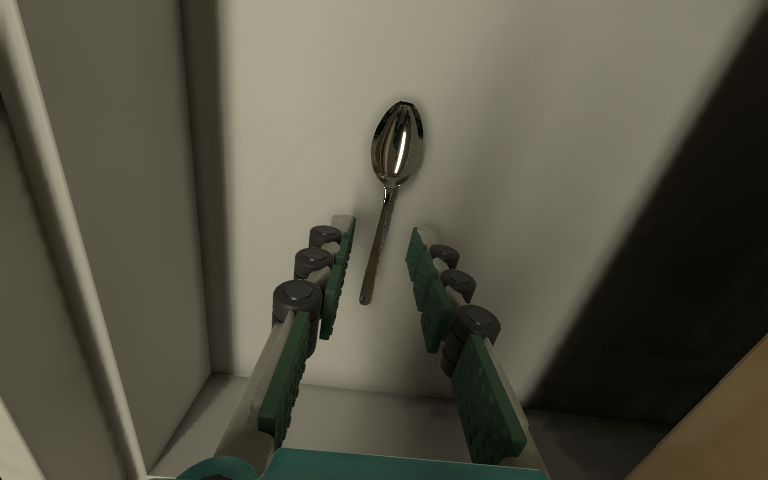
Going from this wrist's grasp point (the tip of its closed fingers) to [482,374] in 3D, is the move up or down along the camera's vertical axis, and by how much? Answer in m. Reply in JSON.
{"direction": "down", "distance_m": 0.029}

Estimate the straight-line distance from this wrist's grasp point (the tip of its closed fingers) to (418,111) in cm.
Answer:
8.3

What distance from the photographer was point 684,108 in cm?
16.4

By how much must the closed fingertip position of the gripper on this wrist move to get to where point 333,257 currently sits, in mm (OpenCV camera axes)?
(-19, -1, -34)

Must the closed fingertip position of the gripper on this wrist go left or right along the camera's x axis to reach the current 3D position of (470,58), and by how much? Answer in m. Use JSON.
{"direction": "right", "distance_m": 0.046}

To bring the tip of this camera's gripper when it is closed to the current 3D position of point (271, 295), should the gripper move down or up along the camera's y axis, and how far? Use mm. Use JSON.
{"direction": "down", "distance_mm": 33}

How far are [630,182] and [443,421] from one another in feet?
0.742

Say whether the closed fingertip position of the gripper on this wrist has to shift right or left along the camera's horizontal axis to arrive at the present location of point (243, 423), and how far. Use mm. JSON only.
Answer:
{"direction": "left", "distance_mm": 27}

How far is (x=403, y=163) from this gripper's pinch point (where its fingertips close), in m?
0.058

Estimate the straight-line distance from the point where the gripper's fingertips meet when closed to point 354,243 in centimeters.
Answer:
5.1

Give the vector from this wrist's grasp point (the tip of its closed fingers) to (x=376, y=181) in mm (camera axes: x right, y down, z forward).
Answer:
(-4, -44, 29)

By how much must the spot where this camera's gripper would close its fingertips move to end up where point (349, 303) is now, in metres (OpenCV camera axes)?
(-0.025, 0.040, 0.068)

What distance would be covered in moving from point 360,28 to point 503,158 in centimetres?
10.5

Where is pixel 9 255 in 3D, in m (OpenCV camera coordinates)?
(-0.126, 0.005, 0.098)

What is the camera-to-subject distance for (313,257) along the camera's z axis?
0.110 m

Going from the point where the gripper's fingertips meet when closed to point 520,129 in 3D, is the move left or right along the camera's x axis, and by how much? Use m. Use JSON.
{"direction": "right", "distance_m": 0.080}

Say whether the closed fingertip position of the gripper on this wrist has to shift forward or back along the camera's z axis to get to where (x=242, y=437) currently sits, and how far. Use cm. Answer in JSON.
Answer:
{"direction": "back", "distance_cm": 9.2}

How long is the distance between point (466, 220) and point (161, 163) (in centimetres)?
17.4

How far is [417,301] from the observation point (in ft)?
0.429

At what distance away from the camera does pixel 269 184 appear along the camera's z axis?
0.178m
